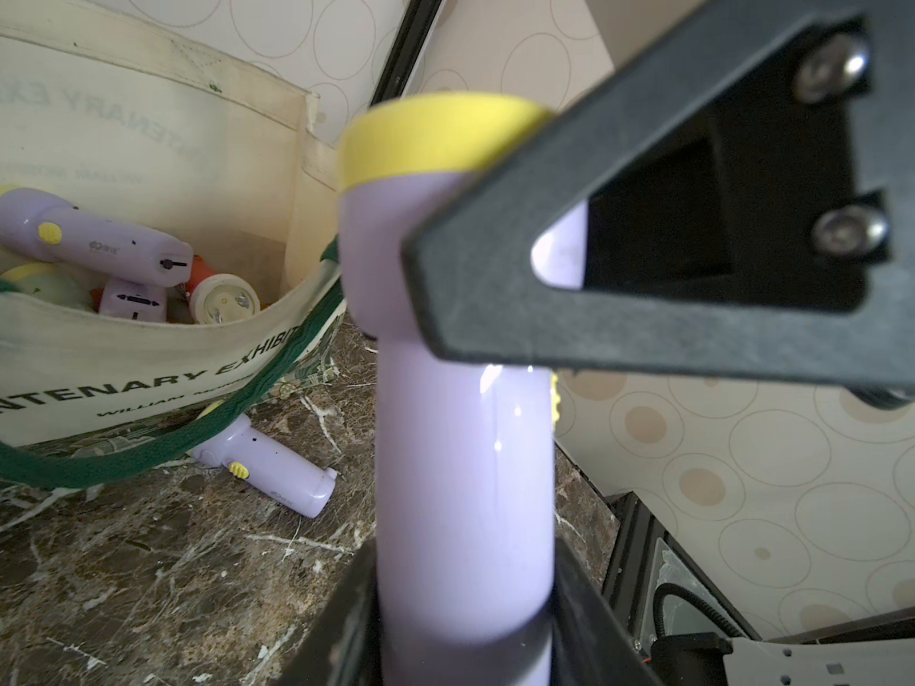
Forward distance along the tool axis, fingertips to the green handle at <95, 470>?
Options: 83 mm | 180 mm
83 mm
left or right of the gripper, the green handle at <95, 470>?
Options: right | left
left
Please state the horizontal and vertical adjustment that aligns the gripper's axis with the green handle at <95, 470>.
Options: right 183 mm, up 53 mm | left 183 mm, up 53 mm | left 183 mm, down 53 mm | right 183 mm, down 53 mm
left 183 mm, down 53 mm
